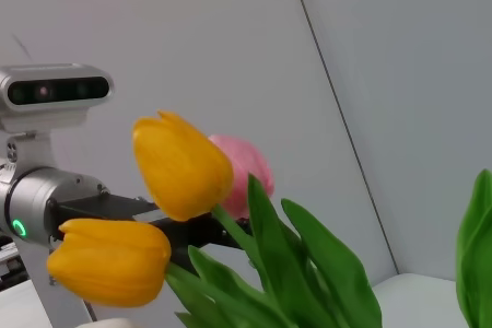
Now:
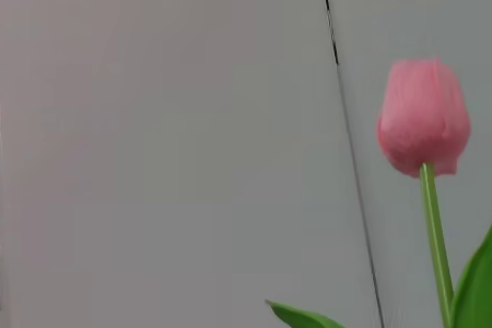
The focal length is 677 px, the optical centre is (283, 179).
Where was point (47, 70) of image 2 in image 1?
out of view
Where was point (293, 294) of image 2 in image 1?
out of view
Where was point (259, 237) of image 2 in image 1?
out of view
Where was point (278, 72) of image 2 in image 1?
out of view
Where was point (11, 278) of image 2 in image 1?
out of view
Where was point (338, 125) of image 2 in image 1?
out of view
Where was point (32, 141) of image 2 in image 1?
out of view
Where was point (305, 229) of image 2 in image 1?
out of view
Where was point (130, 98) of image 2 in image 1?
out of view
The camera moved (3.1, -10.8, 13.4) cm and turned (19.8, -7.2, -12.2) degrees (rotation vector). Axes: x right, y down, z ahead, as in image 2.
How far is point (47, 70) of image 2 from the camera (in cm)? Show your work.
Same point in image 1: out of view, so can't triangulate
Estimated depth ≈ 66.6 cm
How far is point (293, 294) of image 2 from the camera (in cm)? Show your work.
Same point in image 1: out of view, so can't triangulate
Estimated depth ≈ 67.4 cm
